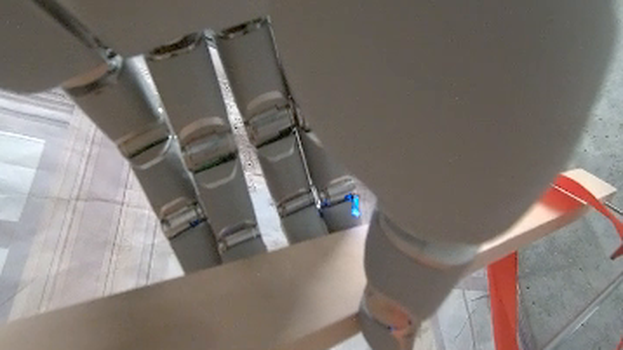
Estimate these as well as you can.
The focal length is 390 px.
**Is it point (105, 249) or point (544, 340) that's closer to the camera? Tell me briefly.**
In the depth comparison of point (105, 249) and point (544, 340), the closer one is point (105, 249).

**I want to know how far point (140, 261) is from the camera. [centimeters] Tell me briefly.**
Point (140, 261) appears at a camera distance of 55.9cm.

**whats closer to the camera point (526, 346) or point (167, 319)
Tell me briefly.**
Comparing how far point (526, 346) and point (167, 319) are from the camera, the nearer is point (167, 319).

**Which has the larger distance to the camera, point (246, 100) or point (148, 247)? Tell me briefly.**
Of point (246, 100) and point (148, 247), the one sitting further away is point (148, 247).

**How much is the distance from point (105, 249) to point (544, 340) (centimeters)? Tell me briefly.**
The vector from point (105, 249) to point (544, 340) has a length of 96.1cm.

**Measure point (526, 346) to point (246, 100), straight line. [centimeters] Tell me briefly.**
From point (526, 346) to point (246, 100) it is 103.5cm.

